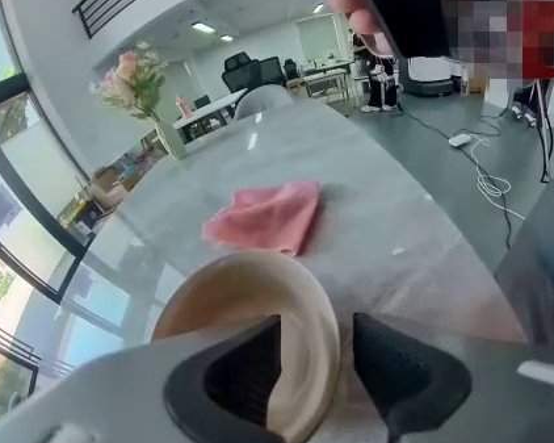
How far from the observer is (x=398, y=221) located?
0.15 meters

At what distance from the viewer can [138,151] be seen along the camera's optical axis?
296.5 centimetres

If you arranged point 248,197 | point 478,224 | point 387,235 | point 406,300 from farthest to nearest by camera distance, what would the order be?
point 478,224
point 248,197
point 387,235
point 406,300

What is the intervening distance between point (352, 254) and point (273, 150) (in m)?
0.27

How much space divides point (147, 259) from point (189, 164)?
11.95 inches

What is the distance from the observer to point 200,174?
1.386 ft

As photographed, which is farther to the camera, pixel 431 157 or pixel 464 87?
pixel 464 87

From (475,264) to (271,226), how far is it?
17.9cm

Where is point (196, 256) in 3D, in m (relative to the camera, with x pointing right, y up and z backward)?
(-0.098, -0.042, -0.236)

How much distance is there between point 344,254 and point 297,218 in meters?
0.06

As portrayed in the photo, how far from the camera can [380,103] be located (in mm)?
2043

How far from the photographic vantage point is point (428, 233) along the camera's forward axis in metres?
0.13

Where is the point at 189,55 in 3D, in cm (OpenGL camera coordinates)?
(-280.3, 481.8, -478.7)

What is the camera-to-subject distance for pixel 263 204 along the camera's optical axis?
19.5 cm

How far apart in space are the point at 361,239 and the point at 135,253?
13.86 inches

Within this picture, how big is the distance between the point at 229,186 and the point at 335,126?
222mm

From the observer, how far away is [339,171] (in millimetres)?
238

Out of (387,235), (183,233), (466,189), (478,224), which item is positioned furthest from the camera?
(466,189)

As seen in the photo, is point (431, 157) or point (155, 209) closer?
point (155, 209)

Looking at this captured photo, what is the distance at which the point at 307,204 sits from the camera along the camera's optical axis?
0.18 m

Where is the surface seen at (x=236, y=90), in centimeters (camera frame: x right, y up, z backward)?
(-56.9, 167.7, -231.2)

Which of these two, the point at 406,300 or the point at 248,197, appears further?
the point at 248,197

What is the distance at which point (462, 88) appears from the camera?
1.67m
